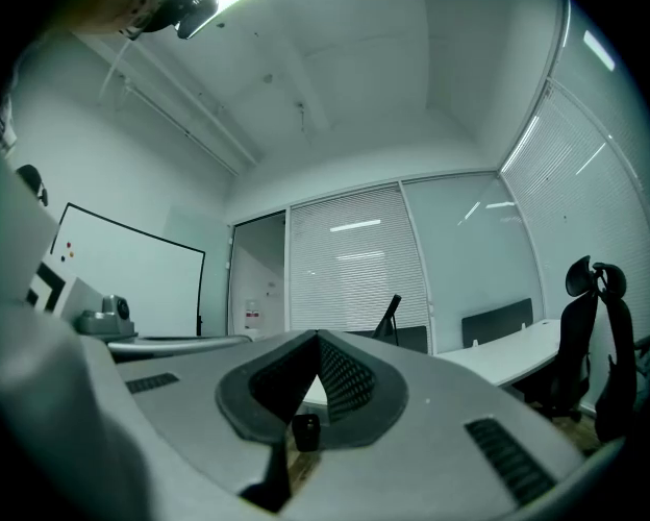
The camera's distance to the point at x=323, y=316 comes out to 1.33 m.
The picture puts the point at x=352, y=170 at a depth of 1.57 m.
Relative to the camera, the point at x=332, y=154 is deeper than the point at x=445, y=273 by 0.61 m.
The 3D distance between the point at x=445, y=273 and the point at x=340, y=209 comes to 1.11 m.
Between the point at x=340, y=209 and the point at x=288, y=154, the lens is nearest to the point at x=340, y=209.
